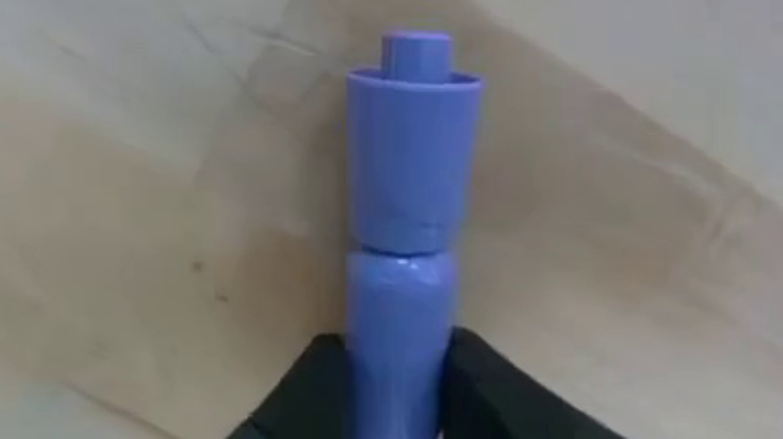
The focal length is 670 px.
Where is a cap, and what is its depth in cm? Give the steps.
Position in the image: (411, 137)
Opposite edges: (415, 31), (415, 254)
Span in pixels = 254 − 31 = 223 px
Actual span ≈ 2.9 cm
Depth = focal length × actual span / span in pixels = 670 × 2.9 / 223 = 8.7 cm
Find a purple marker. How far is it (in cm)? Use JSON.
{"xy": [407, 199], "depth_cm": 8.9}
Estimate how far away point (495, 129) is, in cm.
10.1
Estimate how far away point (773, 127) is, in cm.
9.9
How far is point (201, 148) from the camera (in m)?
0.103
